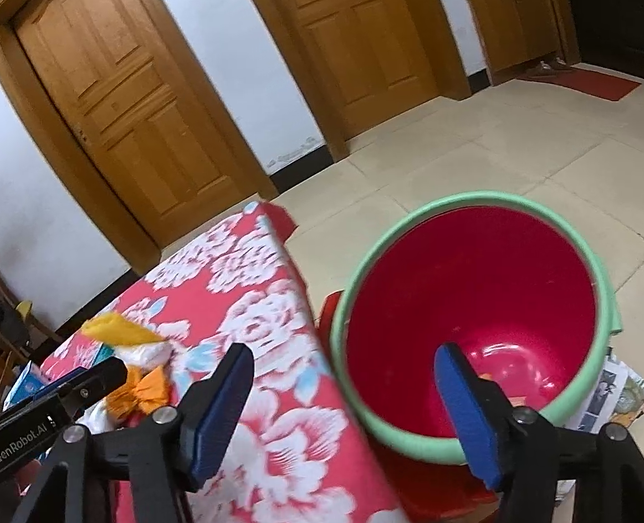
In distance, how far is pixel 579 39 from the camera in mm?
1487

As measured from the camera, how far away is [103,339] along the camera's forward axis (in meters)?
0.314

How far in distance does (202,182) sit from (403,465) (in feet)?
6.441

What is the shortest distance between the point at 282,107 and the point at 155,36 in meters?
0.842

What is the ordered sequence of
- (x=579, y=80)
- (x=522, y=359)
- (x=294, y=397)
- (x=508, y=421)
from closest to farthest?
(x=508, y=421) < (x=294, y=397) < (x=522, y=359) < (x=579, y=80)

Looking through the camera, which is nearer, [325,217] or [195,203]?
[325,217]

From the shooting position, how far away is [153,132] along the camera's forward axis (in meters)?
1.677

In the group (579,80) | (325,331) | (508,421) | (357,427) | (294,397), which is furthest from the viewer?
(579,80)

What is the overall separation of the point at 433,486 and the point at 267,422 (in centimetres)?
15.4

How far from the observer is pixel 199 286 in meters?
0.398

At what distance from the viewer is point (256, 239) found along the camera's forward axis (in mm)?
413

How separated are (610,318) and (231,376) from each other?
24.2 centimetres

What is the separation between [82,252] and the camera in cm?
167.2

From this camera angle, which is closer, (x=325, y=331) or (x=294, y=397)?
(x=294, y=397)

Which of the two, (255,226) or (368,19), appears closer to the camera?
(255,226)

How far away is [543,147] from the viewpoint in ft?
3.770

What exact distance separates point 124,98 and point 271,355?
1930 mm

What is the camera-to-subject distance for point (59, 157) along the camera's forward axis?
1376 mm

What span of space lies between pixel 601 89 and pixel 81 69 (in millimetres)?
2968

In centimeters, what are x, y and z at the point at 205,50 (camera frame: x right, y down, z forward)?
(-56.9, -100.3, 133.1)

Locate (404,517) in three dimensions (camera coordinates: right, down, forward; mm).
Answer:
(41, 134, 137)

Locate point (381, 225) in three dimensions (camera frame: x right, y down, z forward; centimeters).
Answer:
(22.2, -13.7, 126.6)

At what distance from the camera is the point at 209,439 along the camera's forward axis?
7.5 centimetres
